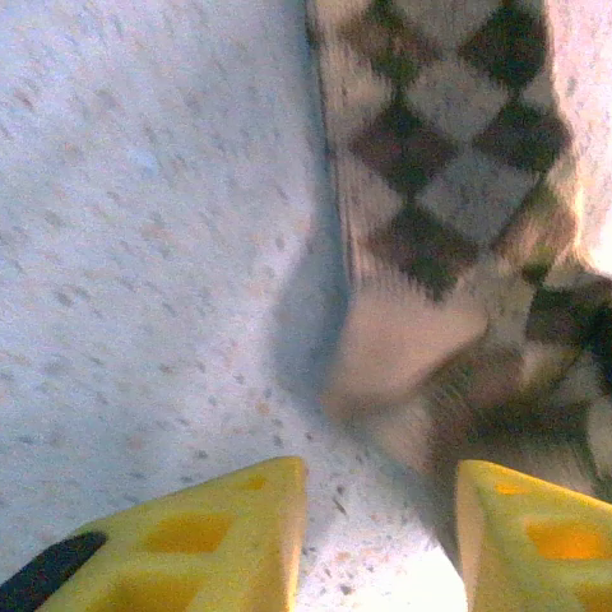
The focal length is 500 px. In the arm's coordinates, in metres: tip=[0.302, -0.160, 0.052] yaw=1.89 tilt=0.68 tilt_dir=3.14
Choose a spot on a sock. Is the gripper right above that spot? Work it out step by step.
Sock: pixel (454, 191)
Going straight down, the gripper lands at: (340, 458)
Offset right in the image ≈ 0.033 m
Offset up in the image ≈ 0.078 m
Image right, in the arm's axes = (cos(yaw), sin(yaw)) = (cos(1.89), sin(1.89)) = (-0.314, 0.949)
Image up, in the arm's axes = (-sin(yaw), cos(yaw)) = (-0.949, -0.314)
Move = offset right * image right + offset up * image up = 0.033 * (-0.314, 0.949) + 0.078 * (-0.949, -0.314) = (-0.084, 0.007) m
Goal = tip + move = (0.302, -0.160) + (-0.084, 0.007) = (0.218, -0.153) m
Length of the move = sqrt((-0.084)^2 + 0.007^2) = 0.084 m
Lined up (within 0.02 m)? 0.084 >= 0.02, so no
